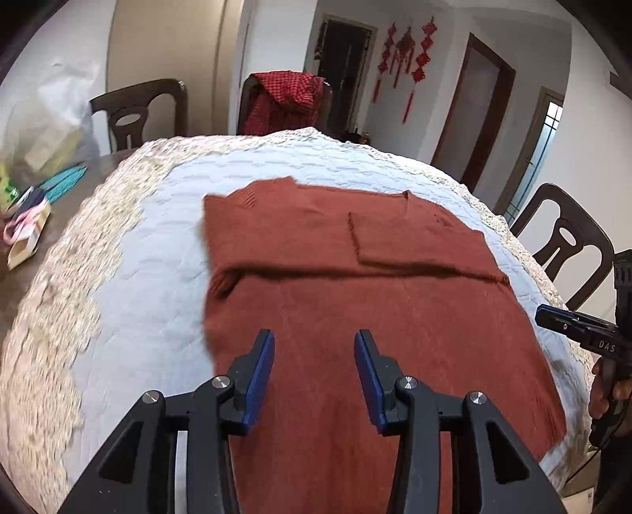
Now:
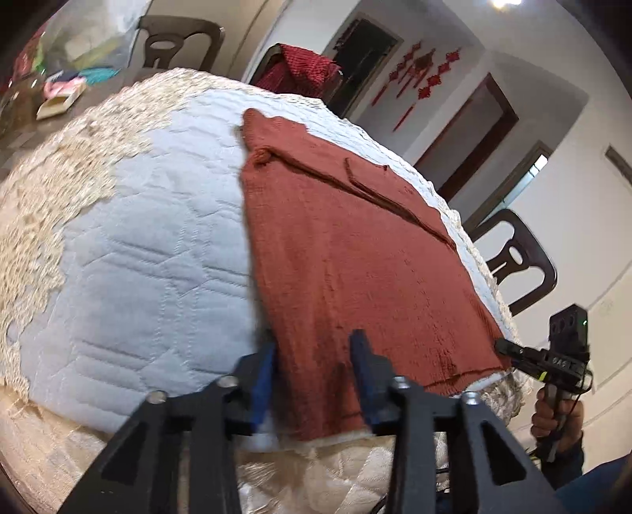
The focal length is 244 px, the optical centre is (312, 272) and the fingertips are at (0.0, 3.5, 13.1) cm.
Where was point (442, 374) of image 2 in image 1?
out of view
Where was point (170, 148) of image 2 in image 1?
[120, 320]
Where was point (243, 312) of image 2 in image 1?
out of view
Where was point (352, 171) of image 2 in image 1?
[358, 238]
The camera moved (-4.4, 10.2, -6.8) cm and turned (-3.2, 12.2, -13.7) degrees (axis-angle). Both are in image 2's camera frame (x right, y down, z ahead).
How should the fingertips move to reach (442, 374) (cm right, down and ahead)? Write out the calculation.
In image 1: out of view, so can't triangulate
Depth ≈ 14.2 cm
Right of the camera ≈ 9.1 cm
Down from the camera ≈ 7.1 cm
Offset = (right, down, depth) − fingertips = (9.1, 7.1, 14.2) − (0.0, 3.5, 13.1) = (9.1, 3.6, 1.1) cm
Between the fingers? no
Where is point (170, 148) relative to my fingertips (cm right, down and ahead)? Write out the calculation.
In image 1: (120, 320)
Lens distortion: too large to triangulate
Depth ≈ 17.7 cm
Right of the camera ≈ -13.1 cm
Down from the camera ≈ -11.4 cm
Offset = (right, down, depth) − fingertips = (-13.1, -11.4, 17.7) − (0.0, 3.5, 13.1) = (-13.1, -14.9, 4.6) cm
Between the fingers? no
